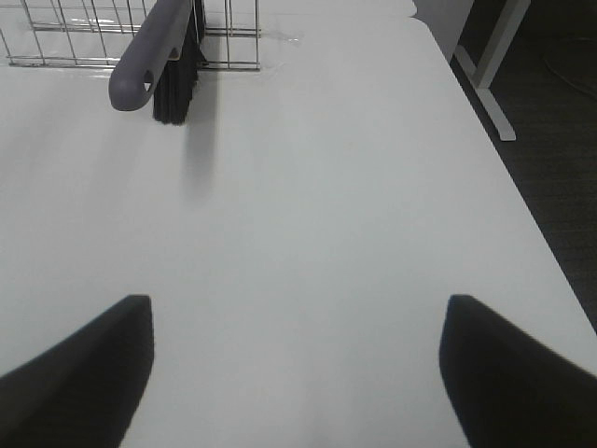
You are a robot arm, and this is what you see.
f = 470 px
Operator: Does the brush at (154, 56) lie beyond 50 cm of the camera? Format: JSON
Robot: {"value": false}
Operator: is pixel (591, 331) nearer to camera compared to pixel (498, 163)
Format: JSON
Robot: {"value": true}
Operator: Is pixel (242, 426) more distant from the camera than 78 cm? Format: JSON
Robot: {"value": false}
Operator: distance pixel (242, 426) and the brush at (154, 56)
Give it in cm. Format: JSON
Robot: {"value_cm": 28.4}
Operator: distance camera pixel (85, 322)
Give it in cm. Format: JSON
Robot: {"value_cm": 36.6}
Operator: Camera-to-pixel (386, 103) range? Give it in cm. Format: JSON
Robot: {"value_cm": 57.7}
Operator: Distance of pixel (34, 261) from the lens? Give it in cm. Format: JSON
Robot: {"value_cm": 39.6}
